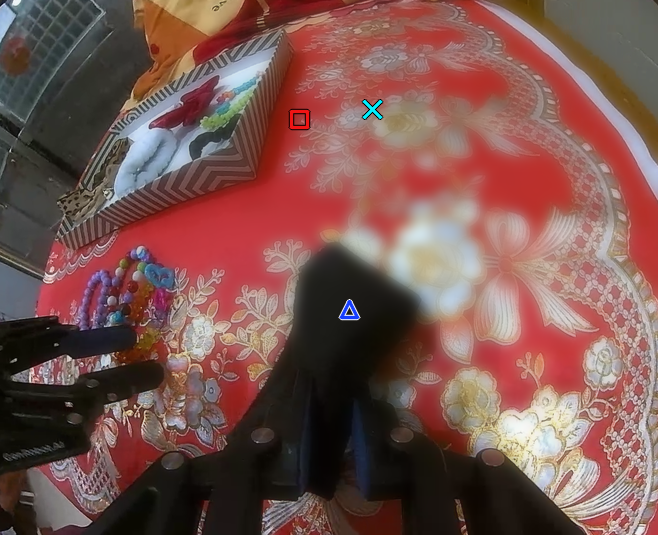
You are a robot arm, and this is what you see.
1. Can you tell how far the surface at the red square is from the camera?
22.0 centimeters
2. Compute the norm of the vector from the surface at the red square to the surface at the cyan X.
6.0 centimeters
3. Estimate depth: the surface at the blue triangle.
11.0 centimeters
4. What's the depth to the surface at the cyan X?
19.7 centimeters
